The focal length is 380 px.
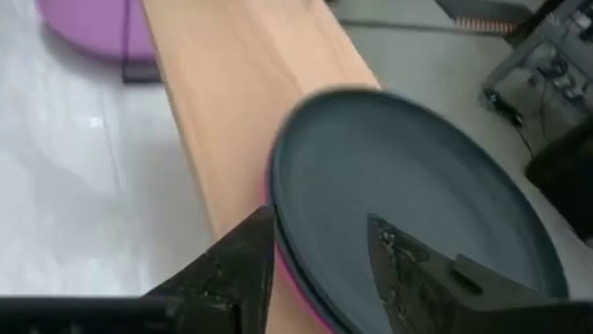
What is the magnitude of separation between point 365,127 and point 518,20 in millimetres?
3929

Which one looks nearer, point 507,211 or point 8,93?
point 507,211

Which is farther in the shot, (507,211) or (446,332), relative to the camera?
(507,211)

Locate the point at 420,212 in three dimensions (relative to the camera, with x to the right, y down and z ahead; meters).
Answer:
(0.079, 0.029, 0.248)

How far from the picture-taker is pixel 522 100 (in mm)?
2512

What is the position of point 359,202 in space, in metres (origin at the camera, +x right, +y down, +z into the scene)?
(0.038, 0.021, 0.232)

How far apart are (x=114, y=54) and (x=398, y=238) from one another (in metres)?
0.439

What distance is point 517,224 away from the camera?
10.02 inches

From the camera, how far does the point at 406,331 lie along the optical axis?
0.081 meters

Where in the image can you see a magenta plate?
(308, 305)

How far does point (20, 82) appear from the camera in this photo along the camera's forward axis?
1.259 feet

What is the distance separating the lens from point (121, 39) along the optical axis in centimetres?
44.6

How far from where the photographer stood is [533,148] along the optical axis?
7.496 ft

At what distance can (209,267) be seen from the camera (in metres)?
0.069

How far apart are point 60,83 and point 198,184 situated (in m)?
0.287

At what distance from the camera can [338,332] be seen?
160mm

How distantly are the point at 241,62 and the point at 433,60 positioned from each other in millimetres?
2426

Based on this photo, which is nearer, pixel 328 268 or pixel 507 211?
pixel 328 268
